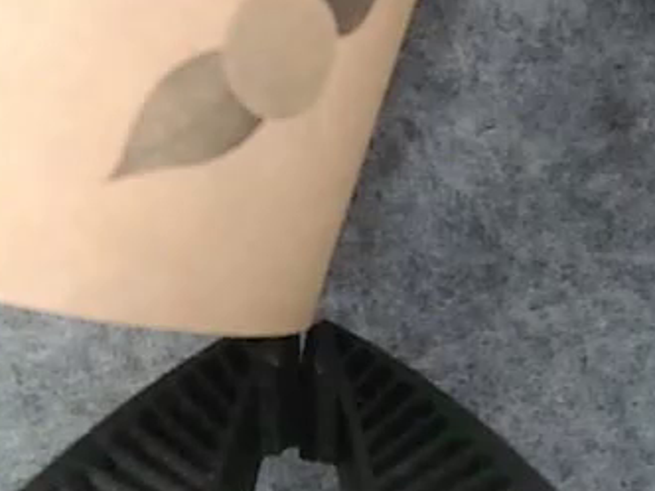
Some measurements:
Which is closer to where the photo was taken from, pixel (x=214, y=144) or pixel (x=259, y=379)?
pixel (x=214, y=144)
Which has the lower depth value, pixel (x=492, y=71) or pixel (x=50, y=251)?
pixel (x=50, y=251)
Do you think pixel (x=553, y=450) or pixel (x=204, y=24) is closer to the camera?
pixel (x=204, y=24)
